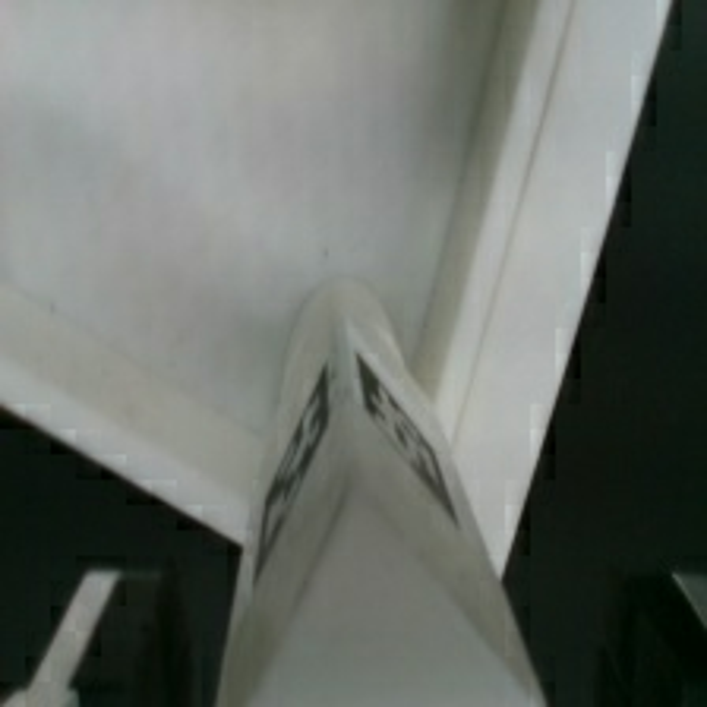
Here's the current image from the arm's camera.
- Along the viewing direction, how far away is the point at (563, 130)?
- 11.4 cm
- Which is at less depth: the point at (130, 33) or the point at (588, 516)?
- the point at (130, 33)
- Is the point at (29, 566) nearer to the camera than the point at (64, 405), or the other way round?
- the point at (64, 405)
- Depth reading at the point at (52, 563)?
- 15.1 cm
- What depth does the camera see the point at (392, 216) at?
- 14.0 cm
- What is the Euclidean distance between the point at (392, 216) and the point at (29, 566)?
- 12.4 cm
